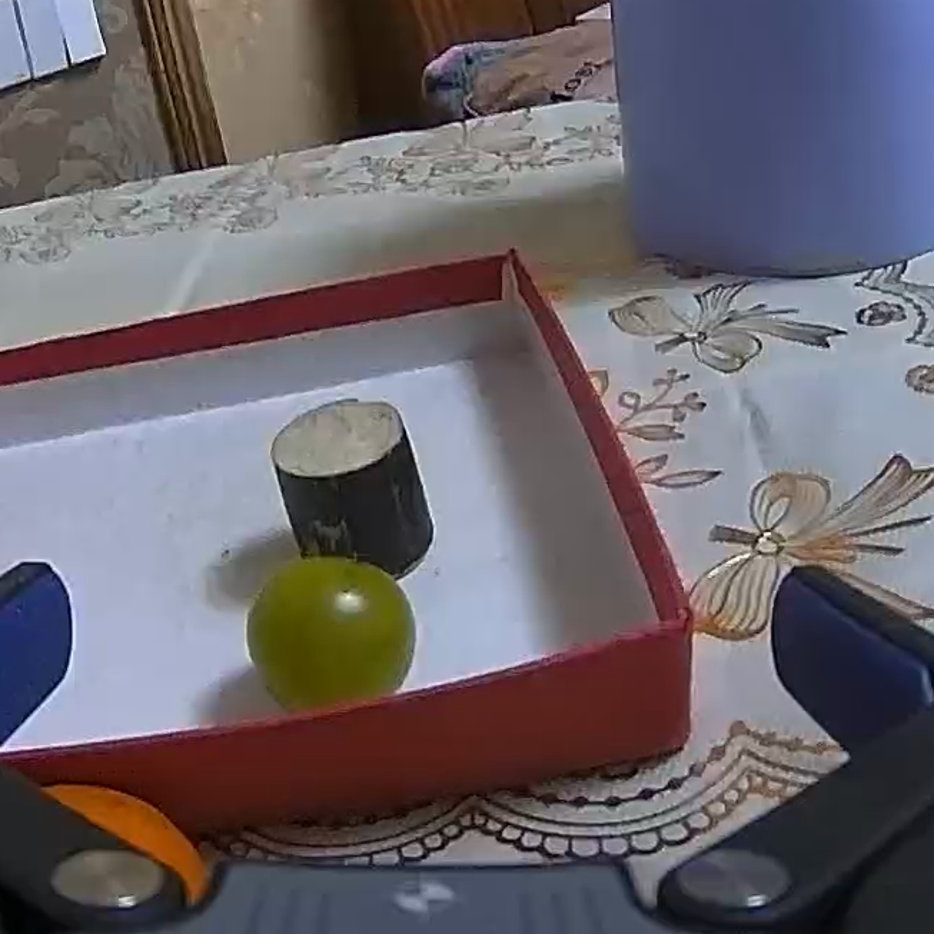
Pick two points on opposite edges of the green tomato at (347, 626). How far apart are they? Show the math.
Real span ~ 3.3 cm
Edges: (248, 641), (412, 617)
Apparent span = sqrt((412 - 248)**2 + (641 - 617)**2) = 166 px
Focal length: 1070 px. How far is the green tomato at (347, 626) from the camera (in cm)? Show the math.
Depth = focal length * real span / apparent span = 1070 * 3.3 / 166 = 21.3 cm
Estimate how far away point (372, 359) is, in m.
0.350
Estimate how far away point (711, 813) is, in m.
0.174
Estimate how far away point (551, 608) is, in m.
0.234
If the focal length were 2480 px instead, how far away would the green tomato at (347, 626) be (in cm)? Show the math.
Depth = focal length * real span / apparent span = 2480 * 3.3 / 166 = 49.3 cm
